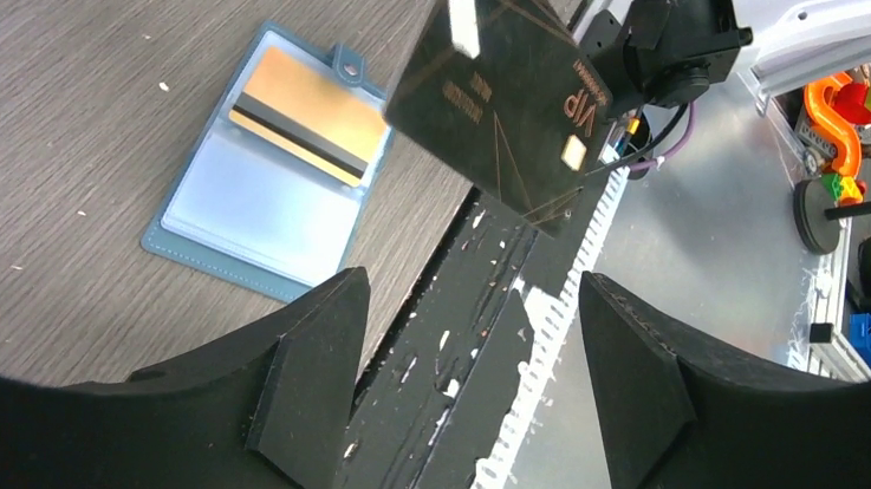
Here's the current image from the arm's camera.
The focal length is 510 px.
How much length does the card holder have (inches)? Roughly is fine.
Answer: 6
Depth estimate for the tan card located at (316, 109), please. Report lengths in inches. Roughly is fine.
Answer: 13
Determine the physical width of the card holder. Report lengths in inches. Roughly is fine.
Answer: 4
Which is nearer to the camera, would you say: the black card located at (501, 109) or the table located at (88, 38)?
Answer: black card
